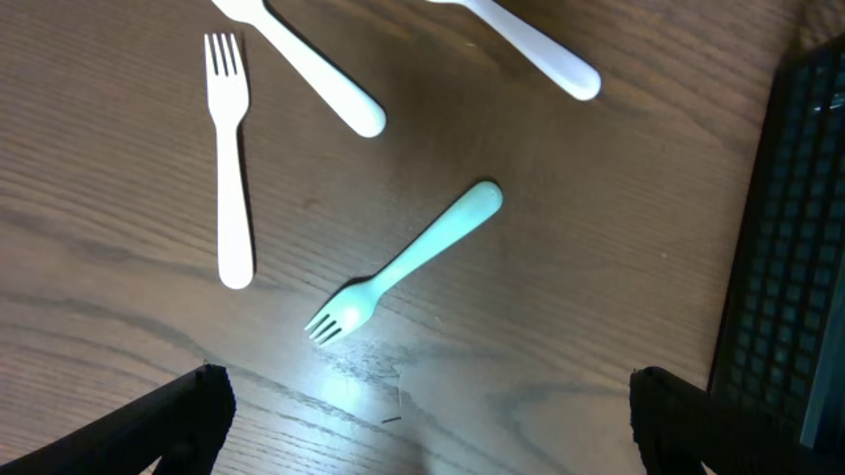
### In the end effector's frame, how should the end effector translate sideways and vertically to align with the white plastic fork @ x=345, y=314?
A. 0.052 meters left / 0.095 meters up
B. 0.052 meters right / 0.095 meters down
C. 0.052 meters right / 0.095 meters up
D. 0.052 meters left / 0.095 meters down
D. 0.052 meters left / 0.095 meters down

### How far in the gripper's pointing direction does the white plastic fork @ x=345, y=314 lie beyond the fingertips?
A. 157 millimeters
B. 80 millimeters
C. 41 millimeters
A. 157 millimeters

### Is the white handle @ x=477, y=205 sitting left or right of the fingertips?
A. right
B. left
A. right

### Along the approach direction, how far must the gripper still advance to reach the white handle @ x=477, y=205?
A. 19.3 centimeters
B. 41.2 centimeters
A. 19.3 centimeters

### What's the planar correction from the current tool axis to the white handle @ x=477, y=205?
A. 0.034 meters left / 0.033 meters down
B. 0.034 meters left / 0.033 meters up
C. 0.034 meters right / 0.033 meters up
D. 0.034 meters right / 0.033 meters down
D. 0.034 meters right / 0.033 meters down

